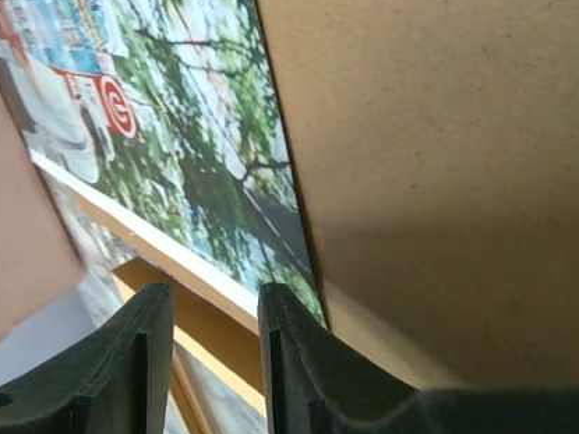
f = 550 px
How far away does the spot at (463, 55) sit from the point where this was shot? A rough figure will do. 3 inches
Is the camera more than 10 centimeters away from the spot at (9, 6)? Yes
